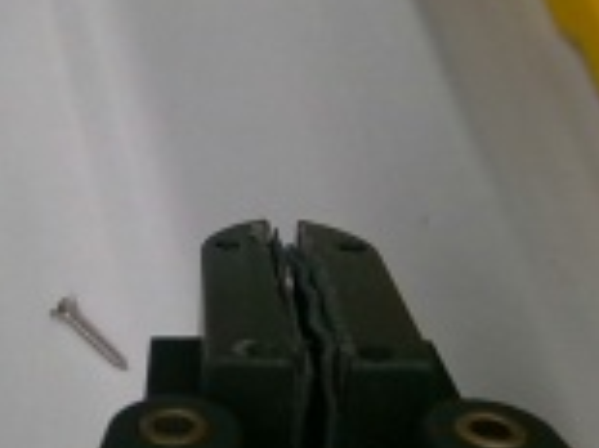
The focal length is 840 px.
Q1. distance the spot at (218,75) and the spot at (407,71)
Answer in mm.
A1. 55 millimeters.

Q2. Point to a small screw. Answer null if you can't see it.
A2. (90,334)

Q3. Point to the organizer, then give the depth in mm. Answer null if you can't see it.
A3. null

